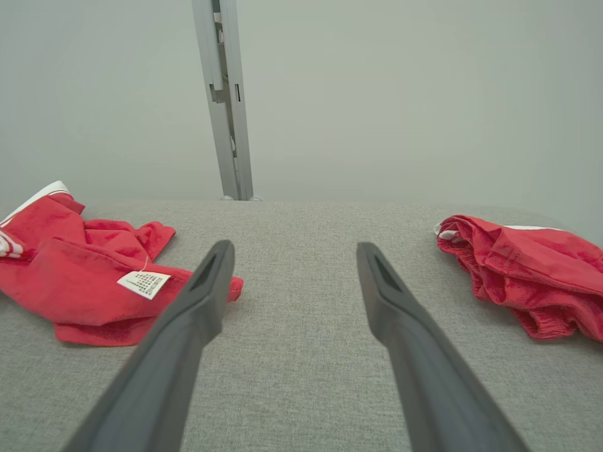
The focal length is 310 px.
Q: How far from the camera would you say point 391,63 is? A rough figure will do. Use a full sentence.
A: By my estimate, point 391,63 is 25 inches from the camera.
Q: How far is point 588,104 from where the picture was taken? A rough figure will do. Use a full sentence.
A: The distance between the lens and point 588,104 is 26 inches.
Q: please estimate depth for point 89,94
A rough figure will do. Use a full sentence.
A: The camera is separated from point 89,94 by 26 inches.
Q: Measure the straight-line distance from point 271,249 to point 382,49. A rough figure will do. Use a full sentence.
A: The direct distance between point 271,249 and point 382,49 works out to 20 inches.
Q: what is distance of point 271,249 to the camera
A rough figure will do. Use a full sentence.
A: From the viewpoint of this photo, point 271,249 is 13 inches away.
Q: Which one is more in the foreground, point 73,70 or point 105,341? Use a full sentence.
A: In the comparison between point 73,70 and point 105,341, the closer to the camera is point 105,341.
